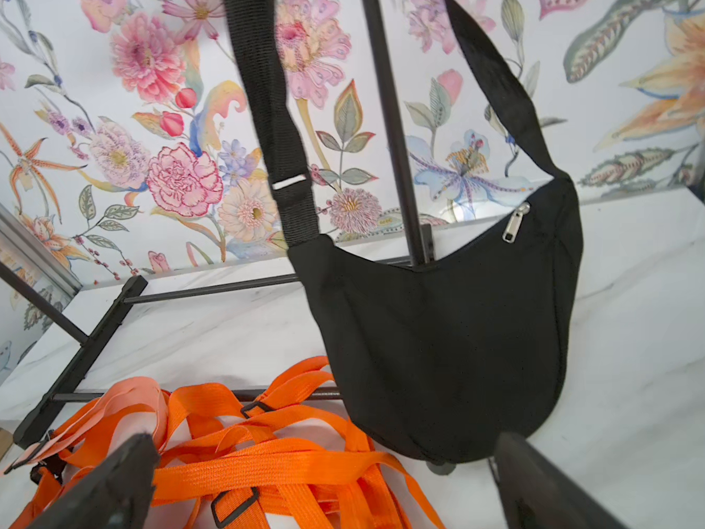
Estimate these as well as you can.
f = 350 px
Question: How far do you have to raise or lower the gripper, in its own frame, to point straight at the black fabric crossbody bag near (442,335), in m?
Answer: down 0.121 m

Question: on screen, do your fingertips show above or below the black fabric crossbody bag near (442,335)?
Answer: below

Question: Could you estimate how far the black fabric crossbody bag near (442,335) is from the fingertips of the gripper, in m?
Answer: 0.260 m

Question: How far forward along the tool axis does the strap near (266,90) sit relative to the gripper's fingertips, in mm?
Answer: 158 mm

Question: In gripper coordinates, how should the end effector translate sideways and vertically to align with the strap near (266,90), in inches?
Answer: left 1.3 in and up 3.0 in

